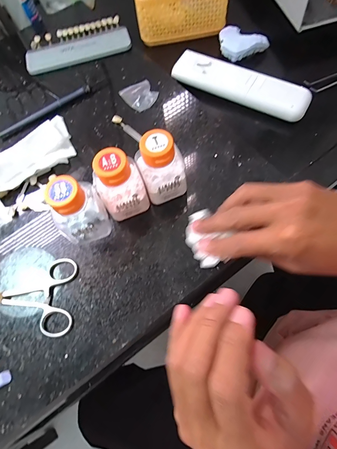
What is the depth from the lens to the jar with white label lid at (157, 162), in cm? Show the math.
Edges: (148, 130), (174, 198)
True size parallel to the image plane ≈ 7.0 cm
Size in pixels = √((174 - 148)² + (198 - 130)²) = 73 px
Focal length ≈ 270 px
Distance from the camera = focal length · true size / size in pixels = 270 · 7.0 / 73 = 25.9 cm
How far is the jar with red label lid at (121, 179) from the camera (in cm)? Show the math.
Edges: (103, 148), (133, 216)
True size parallel to the image plane ≈ 7.0 cm
Size in pixels = √((133 - 103)² + (216 - 148)²) = 74 px
Distance from the camera = focal length · true size / size in pixels = 270 · 7.0 / 74 = 25.5 cm
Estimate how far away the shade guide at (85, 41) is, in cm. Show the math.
Edges: (25, 59), (128, 32)
True size parallel to the image plane ≈ 15.3 cm
Size in pixels = √((128 - 25)² + (59 - 32)²) = 106 px
Distance from the camera = focal length · true size / size in pixels = 270 · 15.3 / 106 = 39.0 cm
